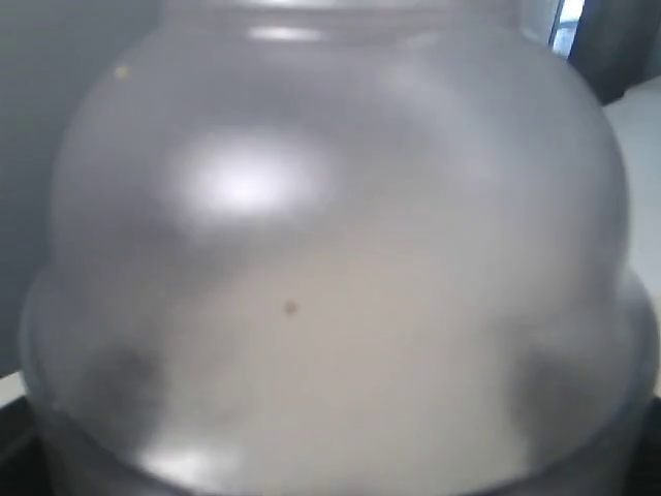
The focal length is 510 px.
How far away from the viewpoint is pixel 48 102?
726 mm

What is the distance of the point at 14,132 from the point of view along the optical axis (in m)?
0.73

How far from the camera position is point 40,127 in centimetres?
73.9
